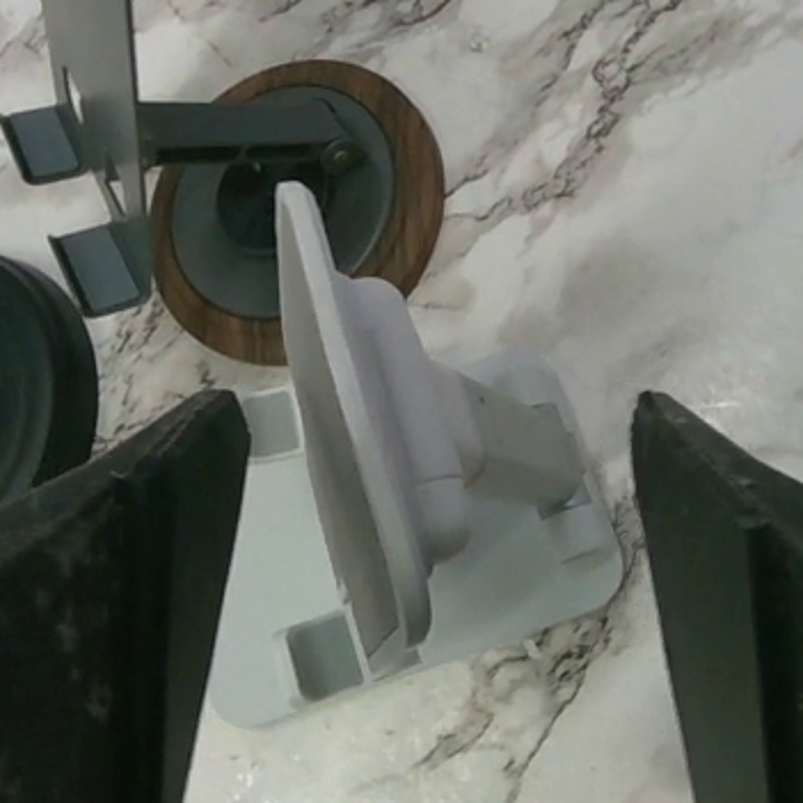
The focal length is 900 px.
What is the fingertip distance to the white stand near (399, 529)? around 0.041 metres
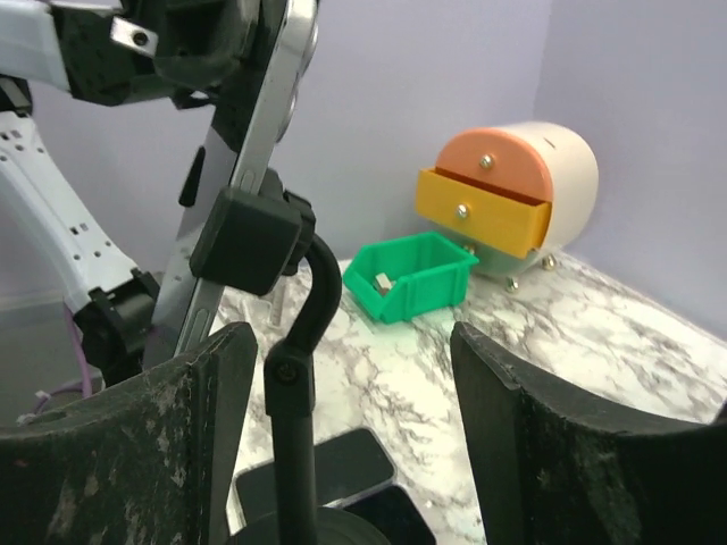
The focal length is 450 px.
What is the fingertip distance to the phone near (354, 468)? around 0.335 metres
